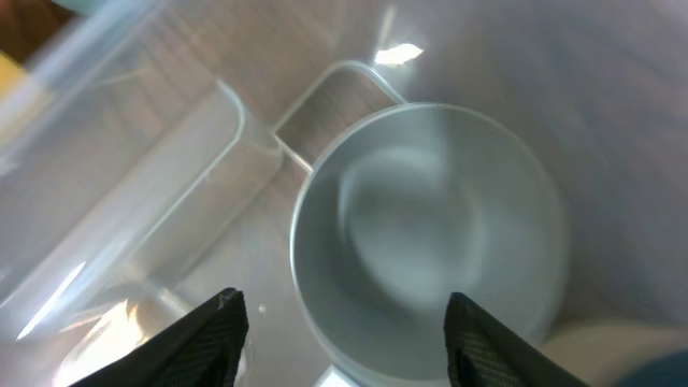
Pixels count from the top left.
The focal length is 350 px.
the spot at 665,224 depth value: 235 millimetres
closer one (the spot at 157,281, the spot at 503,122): The spot at 157,281
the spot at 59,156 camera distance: 185 millimetres
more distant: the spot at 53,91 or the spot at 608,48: The spot at 608,48
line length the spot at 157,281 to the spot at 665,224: 325 millimetres
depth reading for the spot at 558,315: 221 millimetres
